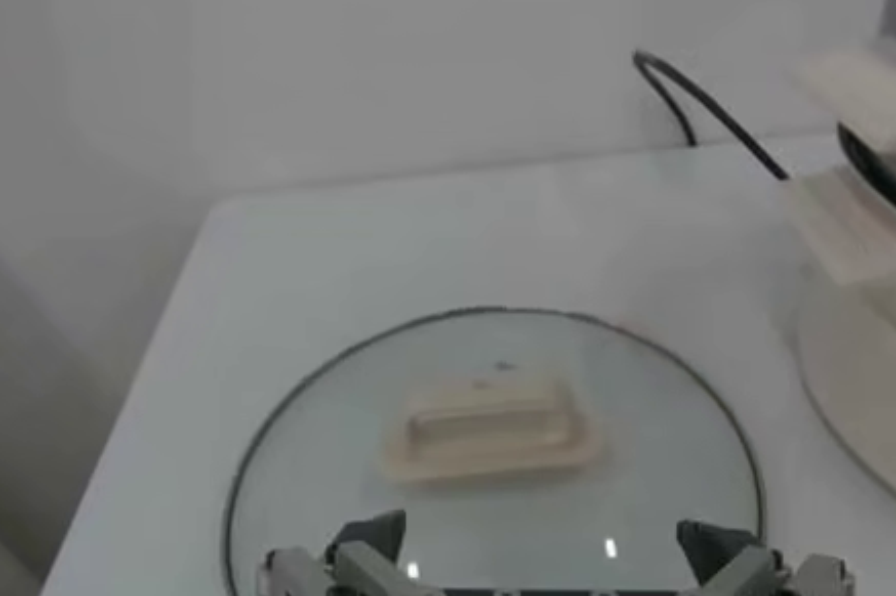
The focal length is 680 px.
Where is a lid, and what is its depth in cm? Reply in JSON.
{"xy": [515, 422], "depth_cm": 33.8}
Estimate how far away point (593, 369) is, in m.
0.418
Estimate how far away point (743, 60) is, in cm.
59.0
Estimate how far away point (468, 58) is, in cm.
55.4
